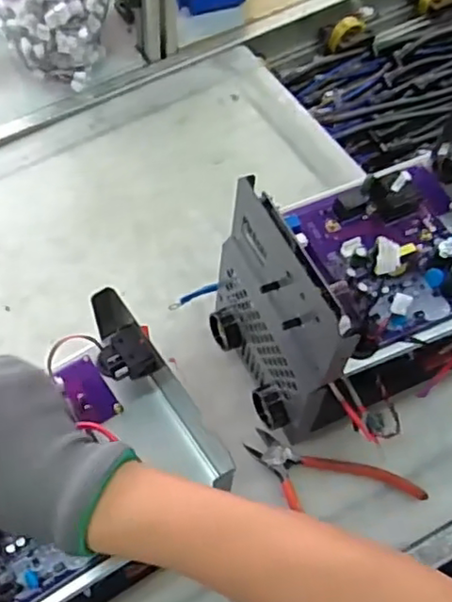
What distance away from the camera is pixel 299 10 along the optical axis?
870mm

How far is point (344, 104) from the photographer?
0.821 metres

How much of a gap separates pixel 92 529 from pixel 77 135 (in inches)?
21.75

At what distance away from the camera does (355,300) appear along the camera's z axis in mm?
470

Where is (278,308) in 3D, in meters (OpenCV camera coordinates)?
(0.037, 0.008, 0.480)

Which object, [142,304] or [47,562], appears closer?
[47,562]

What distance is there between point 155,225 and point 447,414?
0.335 meters

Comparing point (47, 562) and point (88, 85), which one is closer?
point (47, 562)

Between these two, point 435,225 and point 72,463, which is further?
point 435,225

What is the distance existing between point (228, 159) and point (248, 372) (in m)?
0.271

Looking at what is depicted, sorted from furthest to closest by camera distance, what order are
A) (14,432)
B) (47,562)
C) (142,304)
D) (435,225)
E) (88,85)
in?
1. (88,85)
2. (142,304)
3. (435,225)
4. (47,562)
5. (14,432)

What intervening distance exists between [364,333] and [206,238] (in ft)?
0.838

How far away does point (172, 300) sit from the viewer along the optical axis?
2.053ft

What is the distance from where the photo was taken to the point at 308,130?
751mm

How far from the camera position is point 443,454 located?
54.6 cm

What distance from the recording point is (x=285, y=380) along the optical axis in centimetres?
52.1

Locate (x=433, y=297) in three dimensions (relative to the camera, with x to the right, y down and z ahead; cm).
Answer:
(14.4, 0.0, 47.5)

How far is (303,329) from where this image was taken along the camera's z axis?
455 mm

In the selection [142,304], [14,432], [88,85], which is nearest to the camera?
[14,432]

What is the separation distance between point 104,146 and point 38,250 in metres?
0.163

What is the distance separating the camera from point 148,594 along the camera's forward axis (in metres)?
0.476

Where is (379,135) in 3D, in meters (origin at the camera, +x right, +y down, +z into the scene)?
(0.174, -0.188, 0.798)

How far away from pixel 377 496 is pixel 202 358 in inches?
7.65
